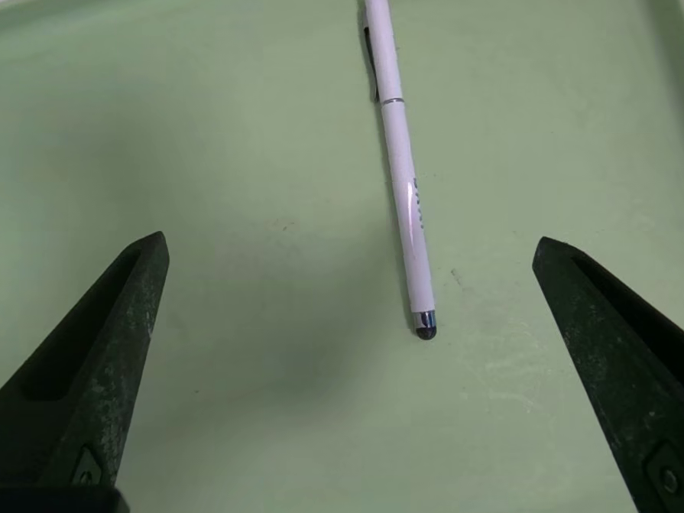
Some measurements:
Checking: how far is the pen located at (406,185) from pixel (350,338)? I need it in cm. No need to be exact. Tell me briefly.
About 6 cm, straight-line.

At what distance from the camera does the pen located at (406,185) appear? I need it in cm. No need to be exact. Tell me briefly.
19 cm from the camera.

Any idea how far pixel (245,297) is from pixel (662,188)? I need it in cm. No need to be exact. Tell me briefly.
Looks like 17 cm.

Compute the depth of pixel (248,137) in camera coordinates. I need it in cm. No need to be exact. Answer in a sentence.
It's roughly 20 cm from the lens.

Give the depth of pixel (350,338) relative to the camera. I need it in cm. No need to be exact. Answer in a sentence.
I'd say 19 cm.

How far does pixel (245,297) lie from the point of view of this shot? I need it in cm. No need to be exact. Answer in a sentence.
I'd say 19 cm.

